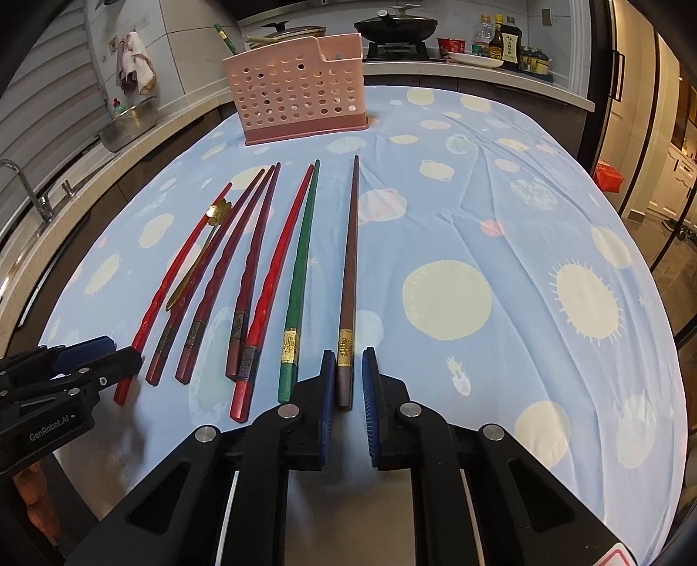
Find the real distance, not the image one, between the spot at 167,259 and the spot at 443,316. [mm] 221 mm.
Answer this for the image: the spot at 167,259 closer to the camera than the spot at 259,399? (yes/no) No.
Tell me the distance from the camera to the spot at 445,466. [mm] 54 mm.
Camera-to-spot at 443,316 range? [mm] 136 mm.
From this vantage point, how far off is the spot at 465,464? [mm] 64 mm.
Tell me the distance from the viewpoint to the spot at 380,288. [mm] 152 mm.
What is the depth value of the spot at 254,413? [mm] 114 mm.
